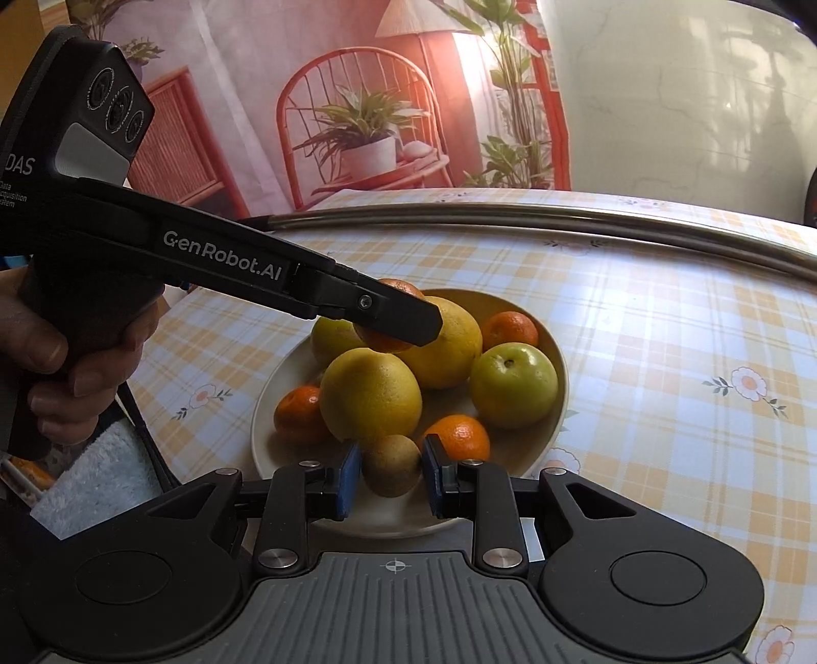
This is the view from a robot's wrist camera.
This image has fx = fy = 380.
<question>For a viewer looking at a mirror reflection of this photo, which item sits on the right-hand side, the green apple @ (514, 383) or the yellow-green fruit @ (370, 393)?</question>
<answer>The yellow-green fruit.</answer>
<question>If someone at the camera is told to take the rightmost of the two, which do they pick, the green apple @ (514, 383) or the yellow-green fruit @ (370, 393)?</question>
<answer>The green apple.</answer>
